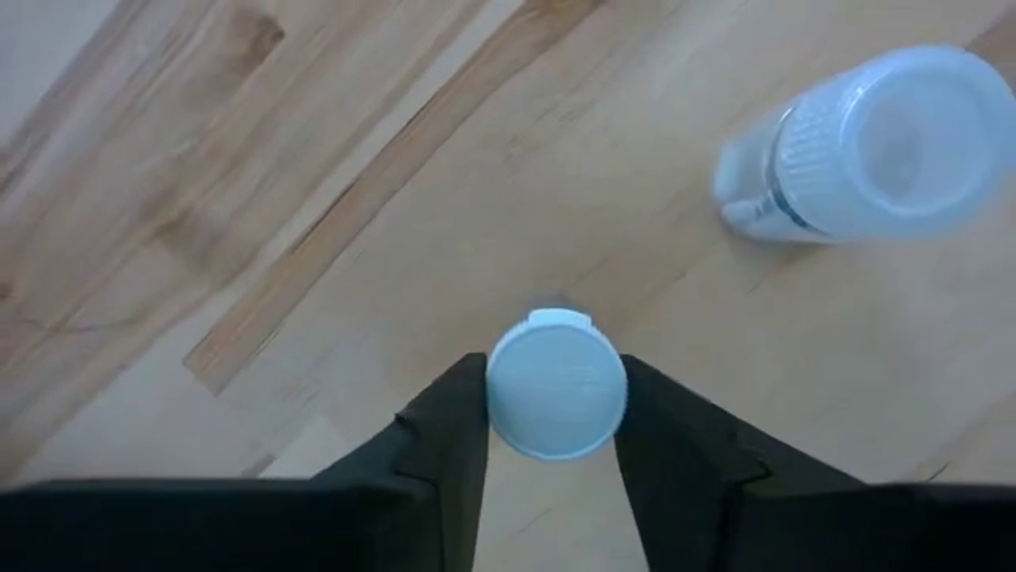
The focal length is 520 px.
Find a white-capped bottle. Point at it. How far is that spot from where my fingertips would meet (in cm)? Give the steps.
Where the fingertips would meet: at (559, 380), depth: about 11.0 cm
White-capped bottle: at (877, 159), depth: about 8.8 cm
Ahead = object depth - fingertip depth = 8.8 - 11.0 = -2.2 cm
Right of the fingertips: about 5.3 cm
Down from the fingertips: about -4.2 cm
Total distance = sqrt(ahead^2 + right^2 + down^2) = sqrt((-2.2)^2 + 5.3^2 + (-4.2)^2) = 7.1 cm
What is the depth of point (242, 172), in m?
0.162
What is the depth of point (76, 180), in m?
0.167
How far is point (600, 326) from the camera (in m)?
0.159
